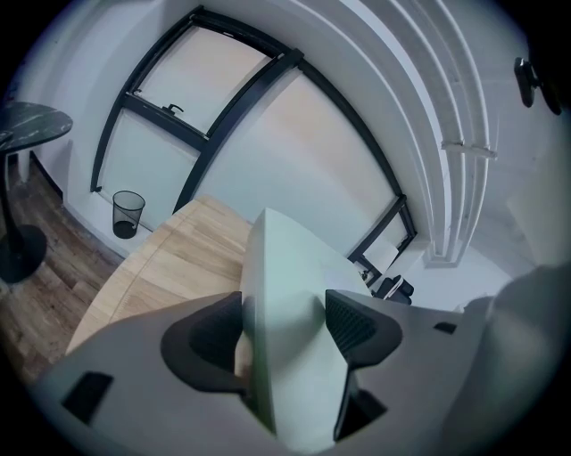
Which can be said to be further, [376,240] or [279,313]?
[376,240]

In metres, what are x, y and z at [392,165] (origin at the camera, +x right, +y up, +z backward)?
(0.959, 0.575, -0.972)

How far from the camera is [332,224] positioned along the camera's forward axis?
117.3 centimetres

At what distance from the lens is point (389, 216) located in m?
1.23

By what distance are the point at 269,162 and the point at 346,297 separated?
92.2cm

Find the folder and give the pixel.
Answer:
[288, 303]

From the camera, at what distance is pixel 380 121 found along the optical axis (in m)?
0.67

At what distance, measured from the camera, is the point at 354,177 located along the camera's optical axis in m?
1.02

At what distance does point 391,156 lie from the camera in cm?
88.6

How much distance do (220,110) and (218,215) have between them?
0.72 meters

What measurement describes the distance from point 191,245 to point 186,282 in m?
0.10

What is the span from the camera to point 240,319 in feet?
0.27

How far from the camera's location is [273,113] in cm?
70.7

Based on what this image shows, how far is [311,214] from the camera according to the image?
42.56 inches

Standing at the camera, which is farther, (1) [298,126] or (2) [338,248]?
(2) [338,248]

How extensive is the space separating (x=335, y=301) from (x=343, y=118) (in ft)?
3.89

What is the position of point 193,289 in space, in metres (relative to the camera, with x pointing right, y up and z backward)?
(-0.157, -0.104, -0.189)

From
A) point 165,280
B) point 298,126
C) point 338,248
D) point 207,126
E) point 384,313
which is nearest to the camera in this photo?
point 384,313
